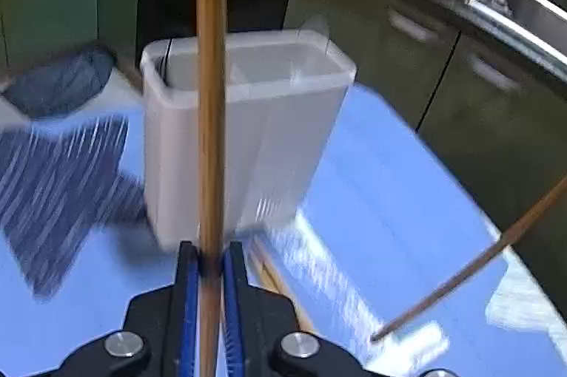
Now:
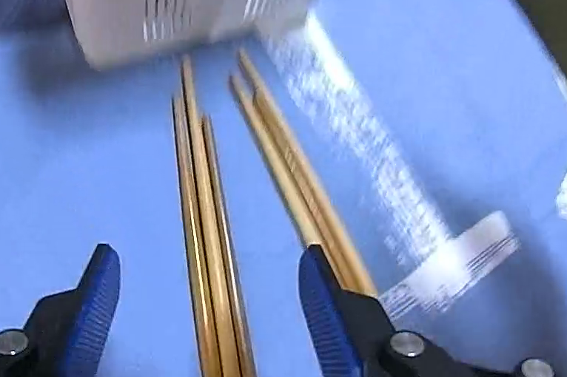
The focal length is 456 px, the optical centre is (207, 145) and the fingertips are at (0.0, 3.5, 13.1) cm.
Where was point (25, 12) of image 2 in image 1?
[115, 211]
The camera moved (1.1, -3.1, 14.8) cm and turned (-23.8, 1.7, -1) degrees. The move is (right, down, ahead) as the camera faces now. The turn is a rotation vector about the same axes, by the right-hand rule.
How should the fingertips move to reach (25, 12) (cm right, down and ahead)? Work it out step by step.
Same point in image 1: (115, 211)
Lens distortion: too large to triangulate
Depth ≈ 23.5 cm
Right of the camera ≈ -10.3 cm
Down from the camera ≈ -7.5 cm
From the fingertips = (right, down, depth) - fingertips = (-10.3, -7.5, 23.5) - (0.0, 3.5, 13.1) = (-10.3, -11.0, 10.4) cm
Between the fingers? no
